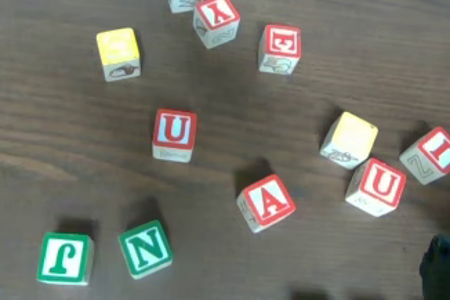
The physical width of the plain cube at 347,145 comes out to 3.3 centimetres.
The true width of the baseball-face cube at 216,20 is 3.8 centimetres.
